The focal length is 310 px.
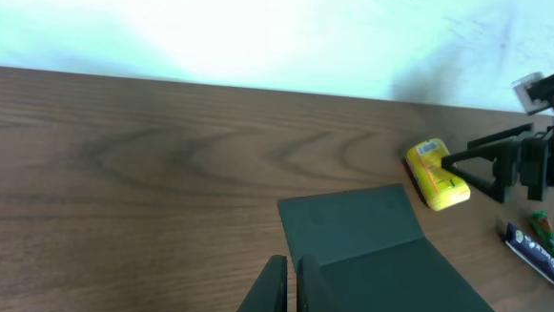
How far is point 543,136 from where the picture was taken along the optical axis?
30.9 centimetres

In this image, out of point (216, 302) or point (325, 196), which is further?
point (325, 196)

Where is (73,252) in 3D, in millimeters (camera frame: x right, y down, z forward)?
(-161, 77, 250)

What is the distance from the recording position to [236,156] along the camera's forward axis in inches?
13.88

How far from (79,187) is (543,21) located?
0.681 metres

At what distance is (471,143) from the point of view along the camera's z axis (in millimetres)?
437

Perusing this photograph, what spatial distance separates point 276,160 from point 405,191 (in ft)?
0.659

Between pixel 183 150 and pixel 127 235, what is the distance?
100 mm

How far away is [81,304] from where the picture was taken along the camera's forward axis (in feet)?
0.775

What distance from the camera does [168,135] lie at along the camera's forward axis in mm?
332

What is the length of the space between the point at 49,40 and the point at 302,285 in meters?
0.348

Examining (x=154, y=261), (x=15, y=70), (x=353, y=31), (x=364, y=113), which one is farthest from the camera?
(x=364, y=113)

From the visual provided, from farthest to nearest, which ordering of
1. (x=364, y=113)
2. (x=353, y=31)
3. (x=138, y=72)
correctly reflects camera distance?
(x=364, y=113)
(x=353, y=31)
(x=138, y=72)

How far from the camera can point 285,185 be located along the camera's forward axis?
35.9 cm

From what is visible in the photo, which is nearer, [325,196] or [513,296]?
[325,196]

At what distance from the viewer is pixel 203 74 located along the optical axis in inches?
15.17

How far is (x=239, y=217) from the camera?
31.8 centimetres

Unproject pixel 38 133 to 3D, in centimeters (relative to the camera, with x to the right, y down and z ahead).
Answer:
(-21.2, -2.0, 28.3)

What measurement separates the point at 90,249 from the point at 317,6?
32.9cm

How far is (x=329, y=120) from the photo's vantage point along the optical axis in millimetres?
440

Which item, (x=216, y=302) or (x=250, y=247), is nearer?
(x=216, y=302)

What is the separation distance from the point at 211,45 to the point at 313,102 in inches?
6.43

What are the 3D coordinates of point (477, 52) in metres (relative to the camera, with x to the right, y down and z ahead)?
(0.331, -0.172, 0.496)
